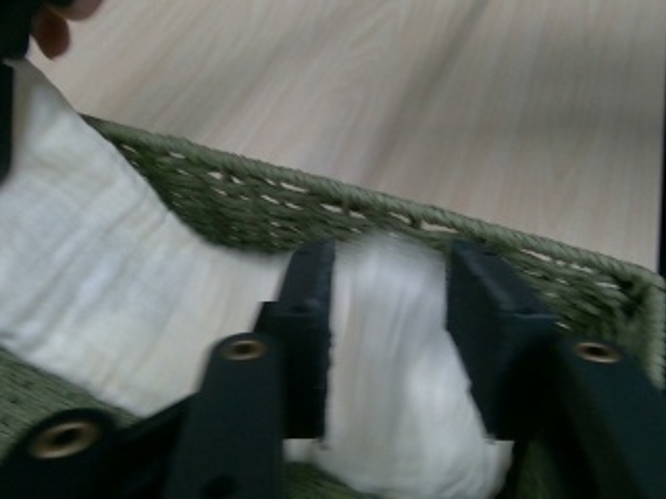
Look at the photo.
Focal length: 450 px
Estimate the true distance between the fabric at (x=223, y=312) and pixel (x=298, y=117).
a: 15 inches
b: 8 inches
b: 8 inches
If I'm looking through this camera, how far away is the fabric at (x=223, y=312)?
a: 5 inches
b: 8 inches
b: 8 inches
Estimate the real-world distance between pixel (x=78, y=196) and pixel (x=290, y=235).
a: 2 inches
b: 3 inches
c: 7 inches
b: 3 inches
I need to know: is pixel (x=573, y=225) over 7.1 inches from the camera?
a: No
b: Yes
b: Yes
Am I right that pixel (x=298, y=117) is closer to the camera than pixel (x=78, y=196), or not?
a: Yes
b: No
b: No
Depth to pixel (x=290, y=235), please.
a: 8 inches
b: 4 inches
c: 6 inches
d: 12 inches
a: 8 inches
Estimate the camera's range to pixel (x=419, y=80).
a: 30 inches
b: 7 inches
c: 15 inches
c: 15 inches
